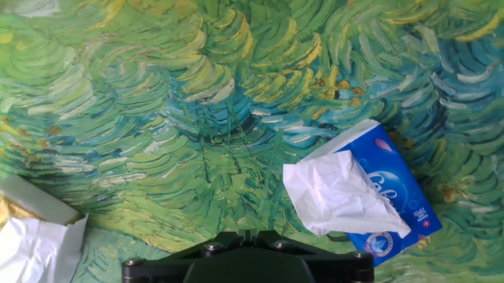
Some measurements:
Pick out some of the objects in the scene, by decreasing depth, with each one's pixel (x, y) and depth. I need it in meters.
white crumpled tissue: [333, 192], 0.360 m
blue tissue box: [369, 144], 0.359 m
white crumpled tissue: [32, 250], 0.357 m

